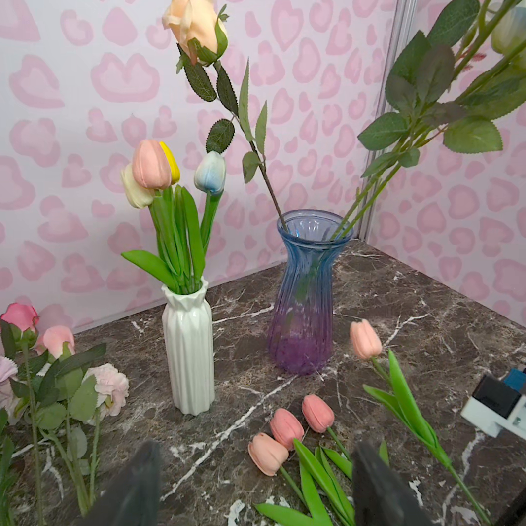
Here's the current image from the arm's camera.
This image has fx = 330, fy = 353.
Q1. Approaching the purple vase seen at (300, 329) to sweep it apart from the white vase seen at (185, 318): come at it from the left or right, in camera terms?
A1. left

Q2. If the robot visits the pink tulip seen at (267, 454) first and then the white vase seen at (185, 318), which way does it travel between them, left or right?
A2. left

